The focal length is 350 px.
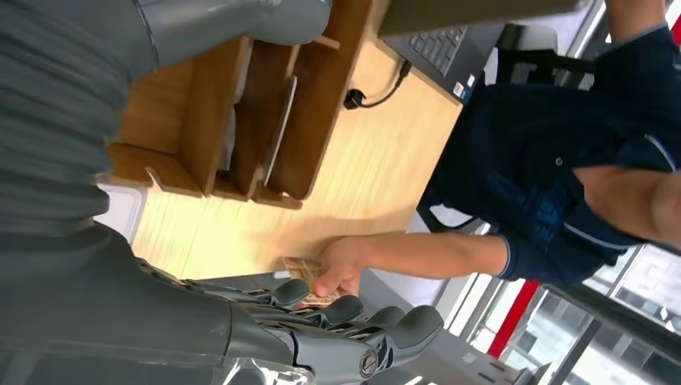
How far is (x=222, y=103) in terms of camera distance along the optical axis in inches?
7.45

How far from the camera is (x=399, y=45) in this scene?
385 millimetres

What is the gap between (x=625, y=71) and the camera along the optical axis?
577 mm

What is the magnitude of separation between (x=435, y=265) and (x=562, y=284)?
249mm

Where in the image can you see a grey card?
[279,120]

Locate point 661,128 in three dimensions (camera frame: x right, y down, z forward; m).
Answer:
(0.524, -0.112, 0.559)

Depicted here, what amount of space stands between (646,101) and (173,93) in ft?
2.337

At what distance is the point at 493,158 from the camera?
663 mm

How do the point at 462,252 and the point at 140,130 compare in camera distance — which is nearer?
the point at 140,130

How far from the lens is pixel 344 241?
1.644 ft

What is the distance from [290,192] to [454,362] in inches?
41.14

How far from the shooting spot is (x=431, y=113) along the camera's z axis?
0.524 metres

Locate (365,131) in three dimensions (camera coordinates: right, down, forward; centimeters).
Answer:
(3.3, -8.3, 44.1)

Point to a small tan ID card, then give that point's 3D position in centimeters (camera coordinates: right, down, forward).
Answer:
[298,267], at (-5.4, 9.2, 45.4)

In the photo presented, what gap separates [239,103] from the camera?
215 millimetres

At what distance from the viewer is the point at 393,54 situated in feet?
1.307

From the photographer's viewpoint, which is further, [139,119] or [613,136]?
[613,136]

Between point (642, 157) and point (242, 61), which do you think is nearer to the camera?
point (242, 61)

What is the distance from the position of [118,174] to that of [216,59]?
3.23 inches
